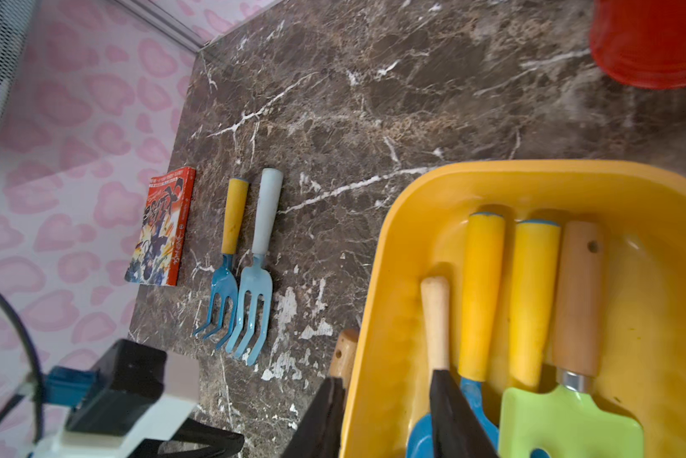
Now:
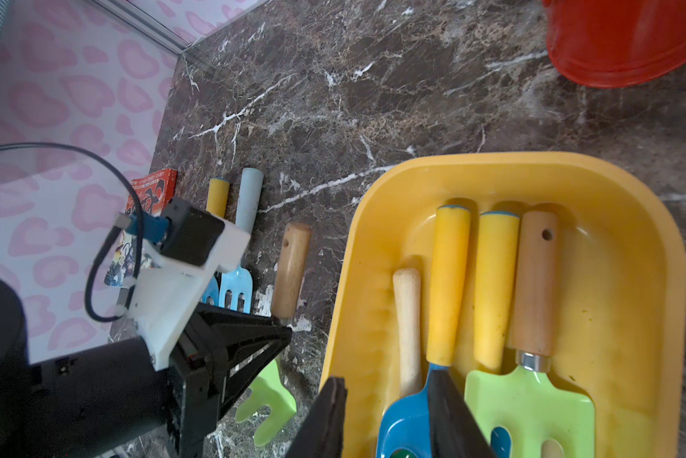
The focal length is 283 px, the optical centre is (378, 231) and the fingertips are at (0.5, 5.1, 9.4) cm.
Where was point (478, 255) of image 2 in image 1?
[514, 265]
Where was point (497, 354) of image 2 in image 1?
[535, 371]
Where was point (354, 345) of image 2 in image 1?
[381, 355]
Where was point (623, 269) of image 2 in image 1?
[679, 286]
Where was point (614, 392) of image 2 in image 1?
[668, 419]
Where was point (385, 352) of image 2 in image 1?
[412, 362]
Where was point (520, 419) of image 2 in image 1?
[561, 441]
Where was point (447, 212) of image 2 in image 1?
[481, 220]
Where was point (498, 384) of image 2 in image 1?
[537, 403]
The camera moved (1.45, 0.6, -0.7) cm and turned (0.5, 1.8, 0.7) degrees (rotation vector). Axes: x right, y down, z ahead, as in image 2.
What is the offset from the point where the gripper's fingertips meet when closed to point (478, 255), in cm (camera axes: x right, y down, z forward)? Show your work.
Same point in image 1: (514, 265)
Lens distortion: small
With the camera's turn undone = (514, 265) rotated by (-0.5, -1.8, -0.7) degrees = (504, 265)
Disparity in x = 504 - 478 = 26 px
Pixels from centre = 504 - 378 = 126 px
Depth = (focal length * move right - pixels from centre * move ahead) / disparity = (283 * 1.45 - 126 * (-0.7)) / 26 = (410.35 - (-88.2)) / 26 = 498.55 / 26 = 19.2 cm
Right of the camera = (x - centre x) * depth / focal length = (478 - 378) * 19.2 / 283 = 6.8 cm
Down from the camera = (y - centre y) * depth / focal length = (255 - 231) * 19.2 / 283 = 1.6 cm
From the fingertips = (right, down, depth) - fingertips = (6.8, 1.6, 19.2) - (0.5, 5.1, 9.4) = (6.3, -3.5, 9.8) cm
Between the fingers? no
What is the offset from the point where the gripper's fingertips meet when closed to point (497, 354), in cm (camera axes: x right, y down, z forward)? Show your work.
Same point in image 1: (535, 371)
Lens distortion: small
With the camera's turn undone = (535, 371) rotated by (-0.5, -1.8, -0.7) degrees = (526, 370)
Disparity in x = 526 - 497 = 29 px
Pixels from centre = 526 - 378 = 148 px
Depth = (focal length * move right - pixels from centre * move ahead) / disparity = (283 * 1.45 - 148 * (-0.7)) / 29 = (410.35 - (-103.6)) / 29 = 513.95 / 29 = 17.7 cm
Right of the camera ~ 7.5 cm
Down from the camera ~ 7.1 cm
From the fingertips = (right, down, depth) - fingertips = (7.5, 7.1, 17.7) - (0.5, 5.1, 9.4) = (7.0, 2.0, 8.3) cm
Between the fingers? no
